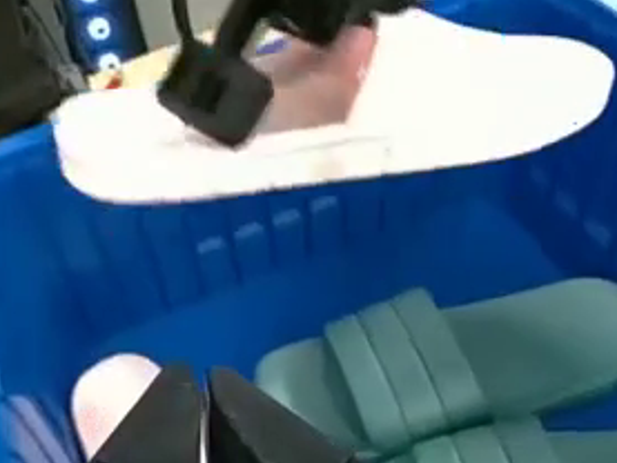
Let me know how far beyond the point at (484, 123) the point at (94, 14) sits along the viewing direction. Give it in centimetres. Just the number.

167.2

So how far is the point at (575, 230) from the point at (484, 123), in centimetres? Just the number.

28.3

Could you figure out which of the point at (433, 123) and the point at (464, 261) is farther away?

point at (464, 261)

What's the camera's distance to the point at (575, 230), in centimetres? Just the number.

57.6

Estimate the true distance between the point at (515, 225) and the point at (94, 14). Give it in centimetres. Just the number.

167.0

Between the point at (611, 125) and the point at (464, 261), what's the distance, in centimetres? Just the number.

15.4

